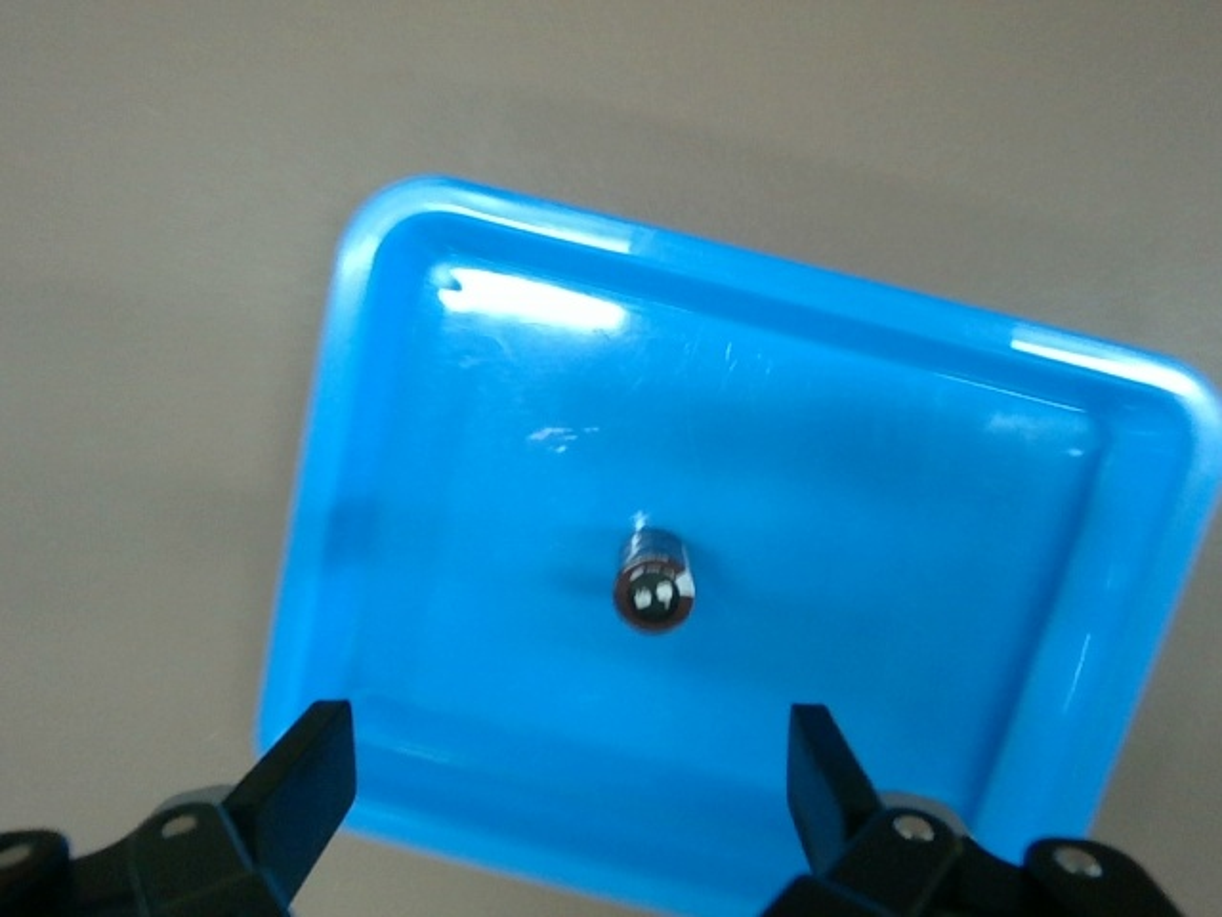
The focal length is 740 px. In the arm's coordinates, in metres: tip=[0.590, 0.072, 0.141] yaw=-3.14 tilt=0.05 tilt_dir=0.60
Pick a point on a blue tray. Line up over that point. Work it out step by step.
Blue tray: at (382, 251)
Going straight down, the gripper lands at: (608, 572)
Offset right in the image ≈ -0.079 m
Offset up in the image ≈ 0.129 m
Image right, in the arm's axes = (cos(yaw), sin(yaw)) = (cos(-3.14), sin(-3.14)) = (-1.000, -0.002)
Image up, in the arm's axes = (-sin(yaw), cos(yaw)) = (0.002, -1.000)
Move = offset right × image right + offset up × image up = -0.079 × (-1.000, -0.002) + 0.129 × (0.002, -1.000) = (0.079, -0.129) m
Target = tip + move = (0.590, 0.072) + (0.079, -0.129) = (0.669, -0.057) m
Distance to move = √(0.079² + (-0.129)²) = 0.151 m
Lined up to begin with (within 0.02 m)? 0.151 ≥ 0.02, so no
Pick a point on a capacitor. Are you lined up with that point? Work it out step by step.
Capacitor: at (653, 581)
Going straight down, the gripper lands at: (608, 572)
Offset right in the image ≈ 0.019 m
Offset up in the image ≈ 0.007 m
Image right, in the arm's axes = (cos(yaw), sin(yaw)) = (cos(-3.14), sin(-3.14)) = (-1.000, -0.002)
Image up, in the arm's axes = (-sin(yaw), cos(yaw)) = (0.002, -1.000)
Move = offset right × image right + offset up × image up = 0.019 × (-1.000, -0.002) + 0.007 × (0.002, -1.000) = (-0.019, -0.007) m
Target = tip + move = (0.590, 0.072) + (-0.019, -0.007) = (0.571, 0.065) m
Distance to move = √((-0.019)² + (-0.007)²) = 0.02025 m
Lined up (within 0.02 m)? 0.02025 ≥ 0.02, so no
